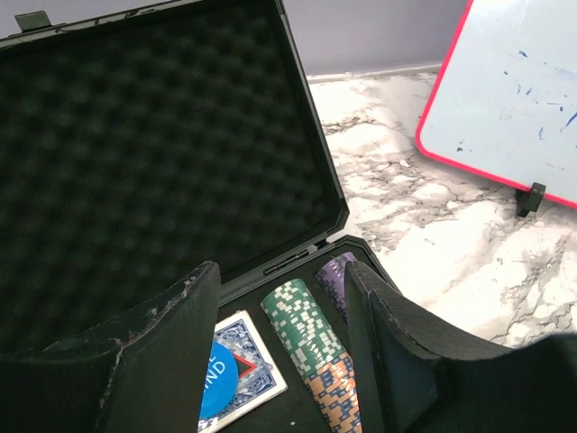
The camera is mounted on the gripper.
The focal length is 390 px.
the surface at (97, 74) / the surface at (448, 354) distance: 294 mm
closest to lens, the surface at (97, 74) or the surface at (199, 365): The surface at (199, 365)
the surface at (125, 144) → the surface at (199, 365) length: 221 mm
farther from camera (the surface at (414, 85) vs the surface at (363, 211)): The surface at (414, 85)
